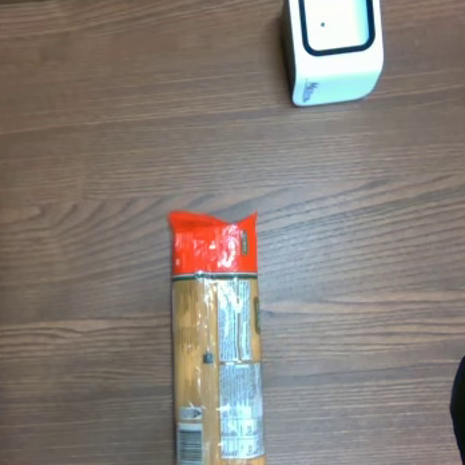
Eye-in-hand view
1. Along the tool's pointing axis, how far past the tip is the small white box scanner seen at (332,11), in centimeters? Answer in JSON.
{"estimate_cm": 40}
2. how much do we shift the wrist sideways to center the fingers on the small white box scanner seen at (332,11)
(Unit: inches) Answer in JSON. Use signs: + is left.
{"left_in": -4}
